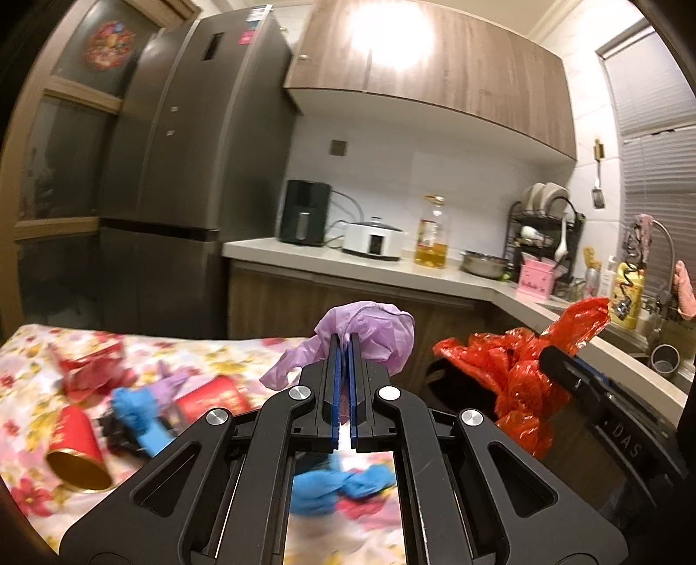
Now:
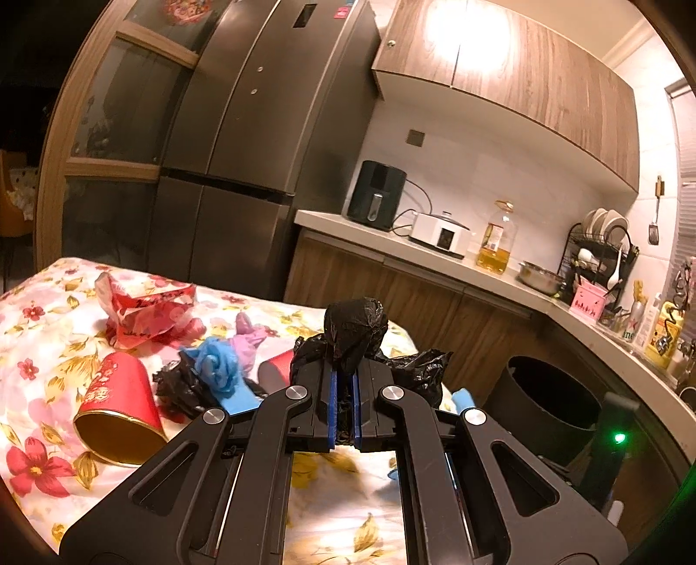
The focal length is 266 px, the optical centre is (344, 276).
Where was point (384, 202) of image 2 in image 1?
[311, 219]
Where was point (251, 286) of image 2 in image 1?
[193, 325]
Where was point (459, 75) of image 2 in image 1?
[372, 78]
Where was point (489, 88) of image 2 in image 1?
[403, 85]
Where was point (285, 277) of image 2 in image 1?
[224, 311]
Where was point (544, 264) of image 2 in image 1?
[487, 249]
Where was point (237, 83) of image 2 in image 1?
[158, 124]
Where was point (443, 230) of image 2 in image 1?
[372, 237]
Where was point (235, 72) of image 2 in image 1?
[153, 114]
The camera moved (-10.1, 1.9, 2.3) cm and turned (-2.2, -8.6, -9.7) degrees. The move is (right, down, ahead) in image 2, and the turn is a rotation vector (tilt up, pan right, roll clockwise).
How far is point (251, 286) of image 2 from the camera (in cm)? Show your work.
In image 1: (193, 325)
Lens distortion: too large to triangulate
Depth ≈ 88.2 cm
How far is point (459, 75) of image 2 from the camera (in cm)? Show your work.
In image 1: (372, 78)
Lens distortion: too large to triangulate
Depth ≈ 83.9 cm
